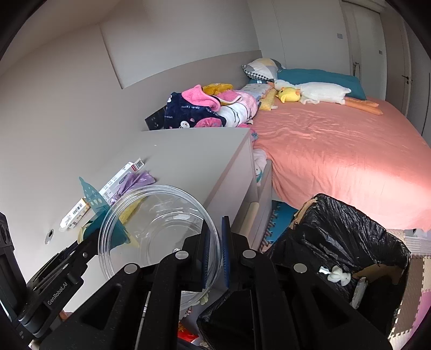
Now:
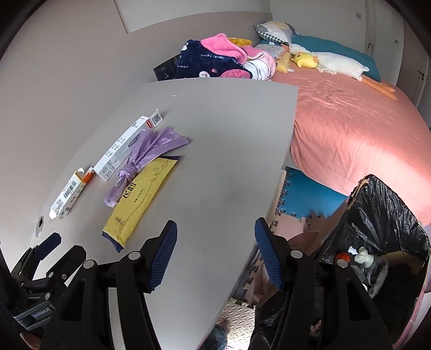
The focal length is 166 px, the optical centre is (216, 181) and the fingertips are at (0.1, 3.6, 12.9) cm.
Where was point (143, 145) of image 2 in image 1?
[128, 183]
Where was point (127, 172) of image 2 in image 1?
[116, 200]
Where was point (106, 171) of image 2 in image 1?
[103, 199]
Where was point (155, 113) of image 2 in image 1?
[138, 160]
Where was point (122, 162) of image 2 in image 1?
[115, 193]
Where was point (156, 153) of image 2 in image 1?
[135, 188]
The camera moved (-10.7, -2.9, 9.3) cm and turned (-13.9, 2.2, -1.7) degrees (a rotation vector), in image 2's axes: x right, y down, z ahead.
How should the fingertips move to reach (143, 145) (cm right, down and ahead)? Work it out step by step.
Match in image 1: (128, 183)
Lens distortion: too large to triangulate
Estimated depth ≈ 24.9 cm
Right of the camera ≈ -11.8 cm
Down from the camera ≈ -5.9 cm
Offset = (right, down, depth) - fingertips = (-11.8, -5.9, 24.9) - (0.1, 3.6, 12.9) = (-11.9, -9.5, 12.0) cm
Between the fingers? no
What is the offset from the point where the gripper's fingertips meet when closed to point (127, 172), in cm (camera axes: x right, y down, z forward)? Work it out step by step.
Match in image 1: (116, 200)
Lens distortion: too large to triangulate
Estimated depth ≈ 21.9 cm
Right of the camera ≈ -13.0 cm
Down from the camera ≈ -1.3 cm
Offset = (right, down, depth) - fingertips = (-13.0, -1.3, 21.9) - (0.1, 3.6, 12.9) = (-13.1, -4.9, 9.0) cm
Between the fingers? no
